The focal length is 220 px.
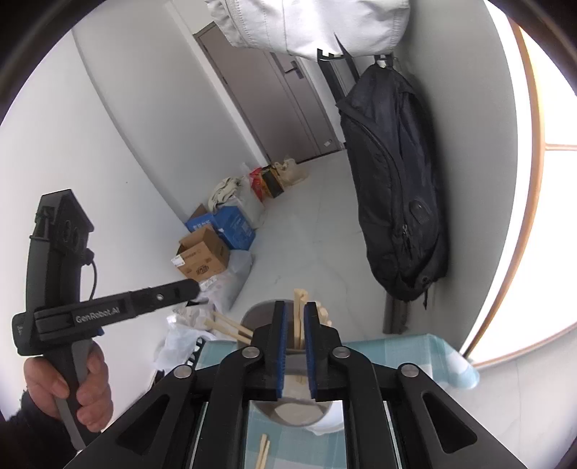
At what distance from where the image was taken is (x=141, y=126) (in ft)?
3.395

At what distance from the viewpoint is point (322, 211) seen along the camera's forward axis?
4.686 feet

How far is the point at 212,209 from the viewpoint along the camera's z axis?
141.9 cm

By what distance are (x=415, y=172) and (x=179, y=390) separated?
315mm

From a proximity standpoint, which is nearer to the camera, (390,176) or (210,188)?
(390,176)

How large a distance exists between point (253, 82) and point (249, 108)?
0.304 metres

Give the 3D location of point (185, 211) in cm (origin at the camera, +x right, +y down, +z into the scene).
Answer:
(-74.6, -26.1, 137.0)

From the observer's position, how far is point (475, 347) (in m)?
0.279

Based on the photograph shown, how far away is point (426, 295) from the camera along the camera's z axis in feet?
1.902

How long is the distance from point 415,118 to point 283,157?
237.1cm

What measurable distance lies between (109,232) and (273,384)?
1212 mm

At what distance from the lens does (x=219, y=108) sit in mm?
1837

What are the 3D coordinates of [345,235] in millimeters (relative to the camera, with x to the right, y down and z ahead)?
(269, -75, 1165)

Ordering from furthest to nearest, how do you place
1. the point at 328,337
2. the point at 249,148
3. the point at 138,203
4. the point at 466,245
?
the point at 249,148 → the point at 138,203 → the point at 466,245 → the point at 328,337

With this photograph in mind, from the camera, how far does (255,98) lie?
191.6cm

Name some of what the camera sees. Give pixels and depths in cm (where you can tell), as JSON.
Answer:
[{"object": "grey cup", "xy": [289, 415], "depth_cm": 18.6}, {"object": "pale wooden chopstick", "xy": [298, 318]}, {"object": "blue checked tablecloth", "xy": [415, 357], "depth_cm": 25.4}]

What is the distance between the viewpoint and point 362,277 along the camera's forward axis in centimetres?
92.3

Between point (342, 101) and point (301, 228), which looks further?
point (301, 228)
